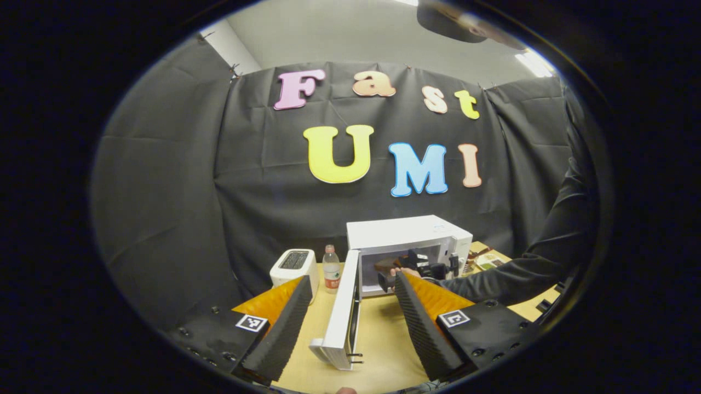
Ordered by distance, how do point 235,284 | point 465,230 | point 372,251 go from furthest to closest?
1. point 465,230
2. point 235,284
3. point 372,251

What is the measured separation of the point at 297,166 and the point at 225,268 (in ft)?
2.42

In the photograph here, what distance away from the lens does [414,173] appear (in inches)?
35.74

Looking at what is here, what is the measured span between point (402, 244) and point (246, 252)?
0.81m

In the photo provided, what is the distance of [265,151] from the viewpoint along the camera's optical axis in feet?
2.56

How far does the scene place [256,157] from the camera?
2.525 ft

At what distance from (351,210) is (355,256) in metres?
0.45

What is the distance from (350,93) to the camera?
0.83 m

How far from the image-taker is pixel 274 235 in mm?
817

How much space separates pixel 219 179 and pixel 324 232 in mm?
647

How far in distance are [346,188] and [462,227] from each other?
80.3 cm

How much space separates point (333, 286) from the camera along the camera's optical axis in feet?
1.97

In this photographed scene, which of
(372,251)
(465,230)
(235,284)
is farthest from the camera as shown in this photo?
(465,230)

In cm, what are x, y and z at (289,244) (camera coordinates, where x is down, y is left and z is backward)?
(25.3, 30.9, -83.3)

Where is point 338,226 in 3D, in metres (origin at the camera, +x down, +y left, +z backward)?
(0.146, 0.056, -0.872)

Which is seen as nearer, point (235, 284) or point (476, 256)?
point (476, 256)

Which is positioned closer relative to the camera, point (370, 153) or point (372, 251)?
point (372, 251)

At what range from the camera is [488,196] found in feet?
3.11

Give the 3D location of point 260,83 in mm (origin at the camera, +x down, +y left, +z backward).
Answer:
(-824, 549, -737)

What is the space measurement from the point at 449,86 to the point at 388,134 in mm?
799

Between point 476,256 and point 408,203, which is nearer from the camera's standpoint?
point 476,256

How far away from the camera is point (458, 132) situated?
918 mm

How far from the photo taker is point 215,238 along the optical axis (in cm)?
66.9
